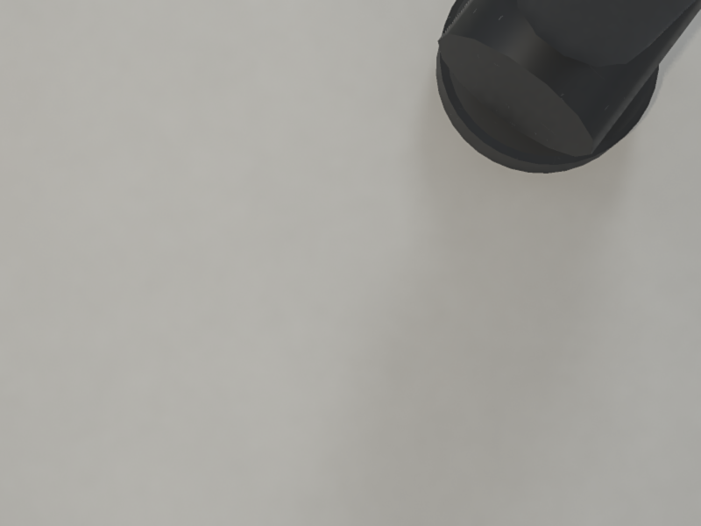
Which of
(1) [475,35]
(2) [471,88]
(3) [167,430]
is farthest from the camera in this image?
(3) [167,430]

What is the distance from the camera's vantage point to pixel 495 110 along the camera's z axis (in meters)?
0.547

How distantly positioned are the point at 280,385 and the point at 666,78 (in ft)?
0.934

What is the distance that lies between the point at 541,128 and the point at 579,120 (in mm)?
48

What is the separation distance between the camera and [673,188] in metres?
0.601

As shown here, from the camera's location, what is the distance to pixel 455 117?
0.583m

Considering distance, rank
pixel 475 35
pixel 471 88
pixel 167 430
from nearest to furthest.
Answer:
pixel 475 35
pixel 471 88
pixel 167 430

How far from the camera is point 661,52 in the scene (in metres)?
0.492

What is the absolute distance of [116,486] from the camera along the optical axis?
0.587 metres

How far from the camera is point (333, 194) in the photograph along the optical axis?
60.1 centimetres

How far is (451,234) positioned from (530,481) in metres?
0.146

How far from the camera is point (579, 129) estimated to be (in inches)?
19.04

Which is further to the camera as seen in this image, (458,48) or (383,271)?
(383,271)

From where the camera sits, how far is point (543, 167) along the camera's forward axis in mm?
581

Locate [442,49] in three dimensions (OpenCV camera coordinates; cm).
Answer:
(4.6, -10.5, 51.6)

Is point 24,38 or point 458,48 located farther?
point 24,38

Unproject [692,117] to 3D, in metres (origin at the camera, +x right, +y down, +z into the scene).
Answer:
(0.198, -0.084, 0.605)

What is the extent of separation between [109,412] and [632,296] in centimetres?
30.4

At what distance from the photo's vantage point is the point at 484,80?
1.689ft

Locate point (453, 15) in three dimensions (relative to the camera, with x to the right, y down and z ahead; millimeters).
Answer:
(57, -136, 576)

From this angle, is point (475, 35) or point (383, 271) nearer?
point (475, 35)

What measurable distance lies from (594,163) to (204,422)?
26.7 centimetres

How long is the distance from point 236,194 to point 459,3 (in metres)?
0.165
